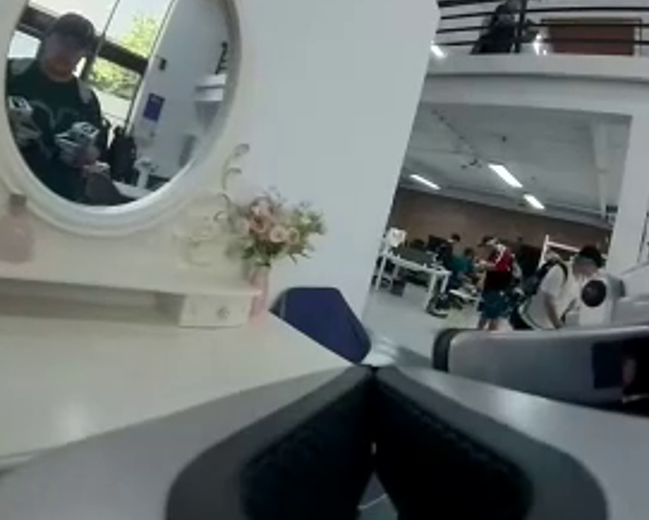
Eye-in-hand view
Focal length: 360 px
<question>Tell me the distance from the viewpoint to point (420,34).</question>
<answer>1.247 m</answer>
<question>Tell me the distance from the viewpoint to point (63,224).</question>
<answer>0.612 m</answer>
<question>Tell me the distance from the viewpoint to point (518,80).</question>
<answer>2.791 m</answer>
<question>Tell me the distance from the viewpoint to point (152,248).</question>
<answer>0.767 m</answer>
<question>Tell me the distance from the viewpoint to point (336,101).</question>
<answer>1.027 m</answer>
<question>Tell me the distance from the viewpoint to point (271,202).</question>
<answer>0.860 m</answer>
